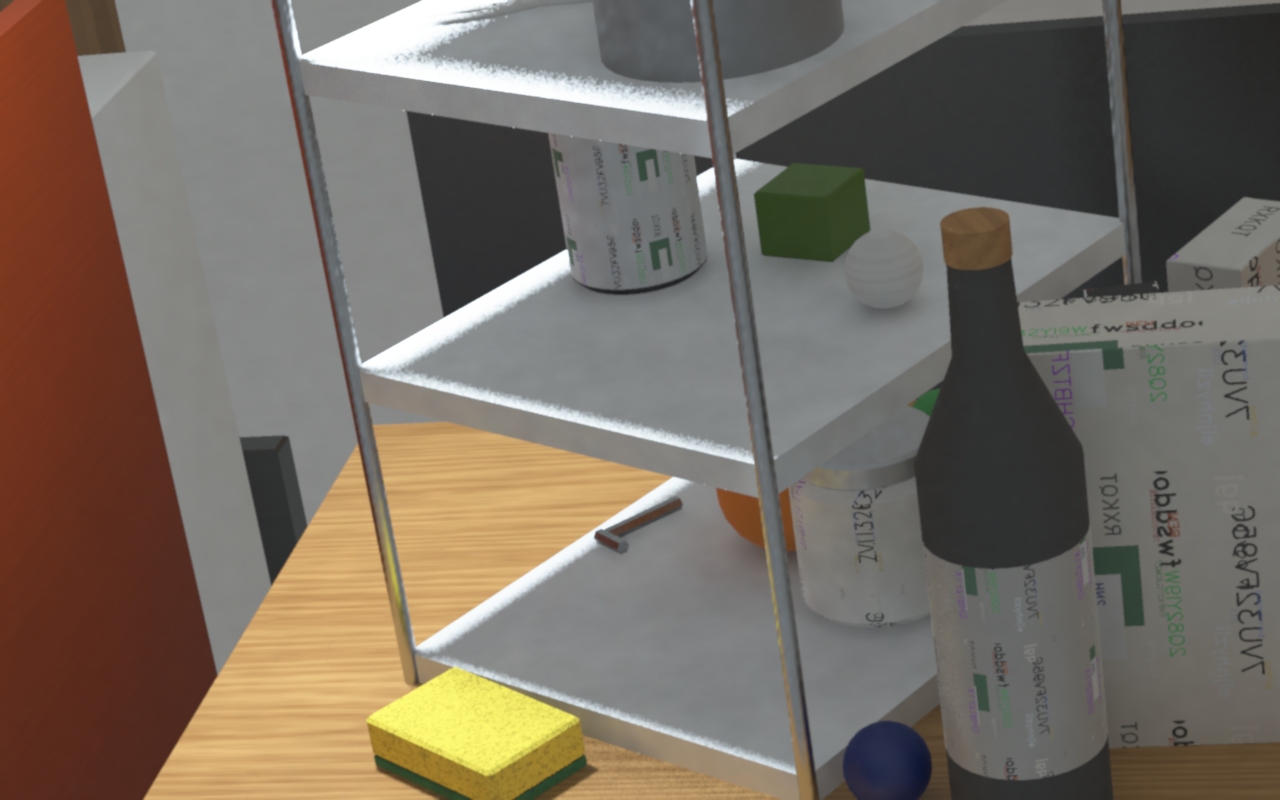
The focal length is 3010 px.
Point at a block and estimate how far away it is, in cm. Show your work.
Position in the image: (812, 212)
Endpoints: (755, 208), (868, 216)
Apparent span = √((868 - 755)² + (216 - 208)²) = 113 px
True span ≈ 6.2 cm
Distance = focal length × true span / apparent span = 3010 × 6.2 / 113 = 165.2 cm
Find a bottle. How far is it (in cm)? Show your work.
Position in the image: (1008, 549)
Endpoints: (919, 514), (1087, 499)
Apparent span = √((1087 - 919)² + (514 - 499)²) = 169 px
True span ≈ 7.5 cm
Distance = focal length × true span / apparent span = 3010 × 7.5 / 169 = 133.6 cm
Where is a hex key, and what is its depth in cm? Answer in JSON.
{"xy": [634, 524], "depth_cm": 170.3}
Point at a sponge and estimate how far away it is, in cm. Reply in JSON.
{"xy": [476, 740], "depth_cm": 149.7}
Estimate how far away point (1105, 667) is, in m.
1.44
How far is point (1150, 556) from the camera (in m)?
1.41
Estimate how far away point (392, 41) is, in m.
1.48
